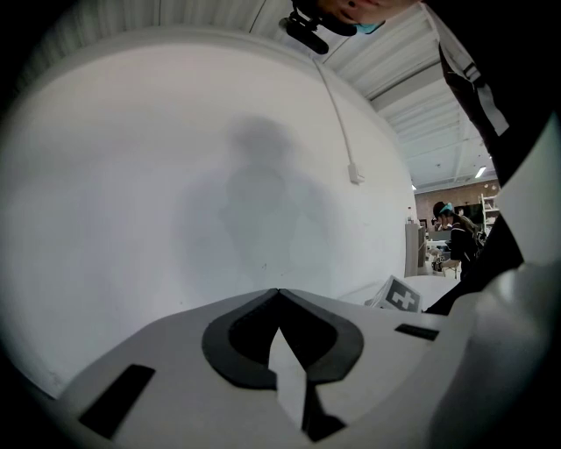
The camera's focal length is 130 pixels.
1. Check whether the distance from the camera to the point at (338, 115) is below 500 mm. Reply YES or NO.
NO
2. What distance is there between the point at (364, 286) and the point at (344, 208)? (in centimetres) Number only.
45.7
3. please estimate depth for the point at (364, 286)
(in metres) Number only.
0.620
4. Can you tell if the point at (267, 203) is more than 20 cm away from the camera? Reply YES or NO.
YES
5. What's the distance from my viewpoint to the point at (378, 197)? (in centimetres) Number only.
74.0
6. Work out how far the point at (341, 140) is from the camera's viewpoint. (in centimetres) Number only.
60.1
